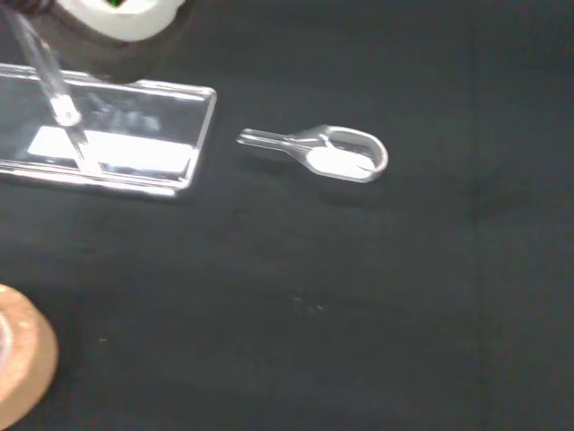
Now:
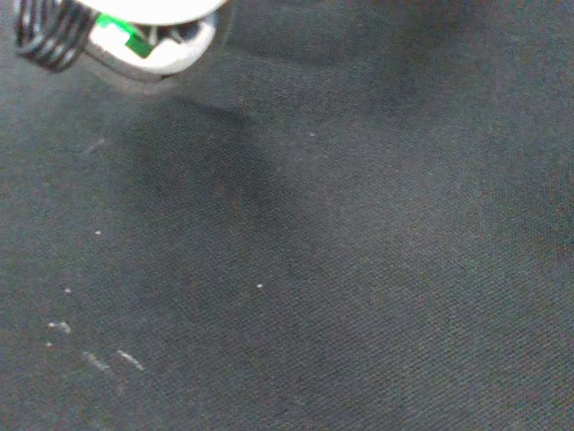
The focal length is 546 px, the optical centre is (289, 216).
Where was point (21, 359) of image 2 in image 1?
[289, 308]
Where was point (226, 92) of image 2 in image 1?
[341, 218]
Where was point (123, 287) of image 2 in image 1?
[316, 286]
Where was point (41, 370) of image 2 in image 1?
[295, 311]
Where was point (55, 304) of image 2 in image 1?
[296, 292]
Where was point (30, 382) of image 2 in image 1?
[293, 315]
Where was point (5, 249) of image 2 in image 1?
[277, 275]
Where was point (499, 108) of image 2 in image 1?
[443, 220]
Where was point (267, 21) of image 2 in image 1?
[353, 190]
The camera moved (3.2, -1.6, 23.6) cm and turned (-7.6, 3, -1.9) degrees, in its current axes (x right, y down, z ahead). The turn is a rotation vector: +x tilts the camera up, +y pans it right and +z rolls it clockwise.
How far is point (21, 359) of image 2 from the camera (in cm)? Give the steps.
Same point in image 1: (289, 308)
Lens distortion: small
Without the rotation = (289, 308) rotated by (7.6, -3, 1.9) degrees = (259, 234)
Disparity in x = 259 − 21 = 238 px
Pixels from centre = 259 − 289 = -30 px
Depth = (focal length × move right − pixels from centre × move ahead) / disparity = (546 × 3.2 − (-30) × 23.6) / 238 = (1747.2 − (-708)) / 238 = 2455.2 / 238 = 10.3 cm
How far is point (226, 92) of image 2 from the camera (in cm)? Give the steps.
Same point in image 1: (341, 218)
Lens distortion: small
Without the rotation = (341, 218) rotated by (7.6, -3, 1.9) degrees = (314, 147)
Disparity in x = 314 − 226 = 88 px
Pixels from centre = 314 − 289 = 25 px
Depth = (focal length × move right − pixels from centre × move ahead) / disparity = (546 × 3.2 − 25 × 23.6) / 88 = (1747.2 − 590) / 88 = 1157.2 / 88 = 13.2 cm
